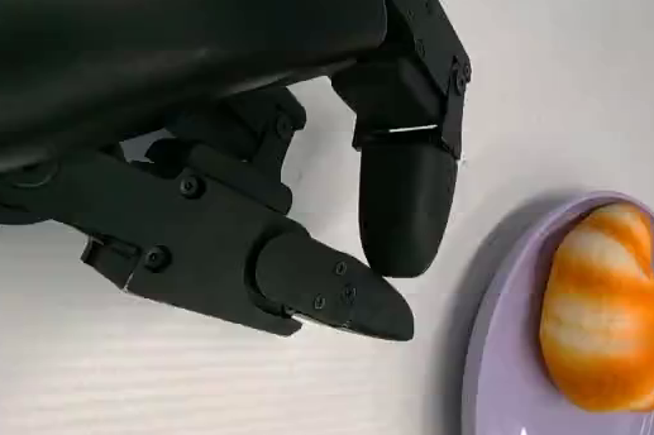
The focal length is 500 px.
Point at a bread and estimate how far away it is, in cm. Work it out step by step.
Position in the image: (607, 330)
Opposite edges: (582, 221), (624, 409)
Size in pixels = √((624 - 582)² + (409 - 221)²) = 193 px
Physical size ≈ 8.9 cm
Depth = focal length · physical size / size in pixels = 500 · 8.9 / 193 = 23.1 cm
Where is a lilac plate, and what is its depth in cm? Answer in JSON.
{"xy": [523, 430], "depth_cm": 24.5}
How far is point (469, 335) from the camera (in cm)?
23.4
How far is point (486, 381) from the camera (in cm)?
23.1
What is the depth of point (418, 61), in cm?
12.0
